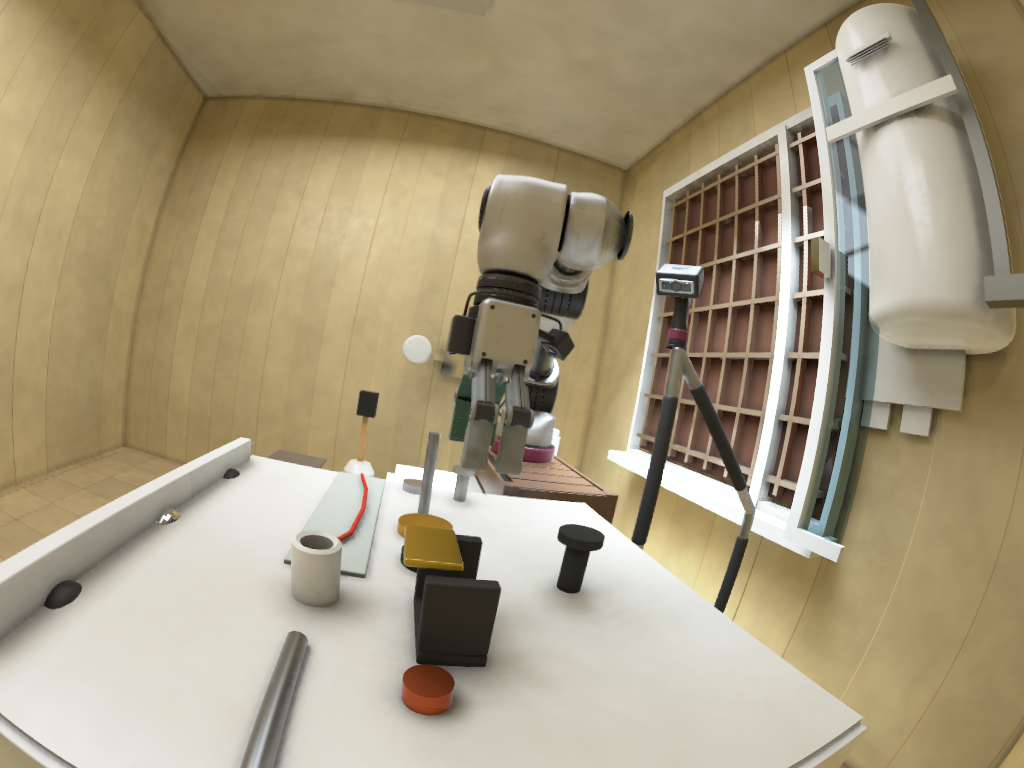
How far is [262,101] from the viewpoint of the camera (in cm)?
234.8

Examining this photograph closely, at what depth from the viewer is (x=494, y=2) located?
148.2 cm

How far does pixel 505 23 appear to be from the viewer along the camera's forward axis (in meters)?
1.638

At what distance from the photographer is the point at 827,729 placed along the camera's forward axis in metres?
0.162

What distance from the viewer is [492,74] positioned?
2120 millimetres

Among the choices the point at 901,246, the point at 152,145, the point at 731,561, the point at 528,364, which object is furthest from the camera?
the point at 152,145

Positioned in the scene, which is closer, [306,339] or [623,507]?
[623,507]

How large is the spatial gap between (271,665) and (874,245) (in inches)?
51.00

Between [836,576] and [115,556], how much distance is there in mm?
1627

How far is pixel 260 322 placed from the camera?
2.511m

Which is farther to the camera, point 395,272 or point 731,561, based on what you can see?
point 395,272

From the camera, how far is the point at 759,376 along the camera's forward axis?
1444mm

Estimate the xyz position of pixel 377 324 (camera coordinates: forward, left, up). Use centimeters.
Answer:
(270.6, 91.2, 40.3)

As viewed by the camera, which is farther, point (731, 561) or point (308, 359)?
point (308, 359)

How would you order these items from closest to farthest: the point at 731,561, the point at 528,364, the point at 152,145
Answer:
the point at 528,364, the point at 731,561, the point at 152,145

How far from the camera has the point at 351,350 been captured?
8.779 feet

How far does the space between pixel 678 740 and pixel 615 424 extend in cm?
256.2

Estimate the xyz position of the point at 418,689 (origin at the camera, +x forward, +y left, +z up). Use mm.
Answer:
(195, 55, -180)

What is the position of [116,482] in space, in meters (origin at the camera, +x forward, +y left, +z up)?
(1.710, 2.465, -0.614)

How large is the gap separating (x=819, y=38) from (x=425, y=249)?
2.703 metres

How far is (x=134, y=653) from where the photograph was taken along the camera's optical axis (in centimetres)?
14.1

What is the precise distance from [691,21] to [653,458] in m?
2.048

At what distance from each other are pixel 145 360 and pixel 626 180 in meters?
4.059
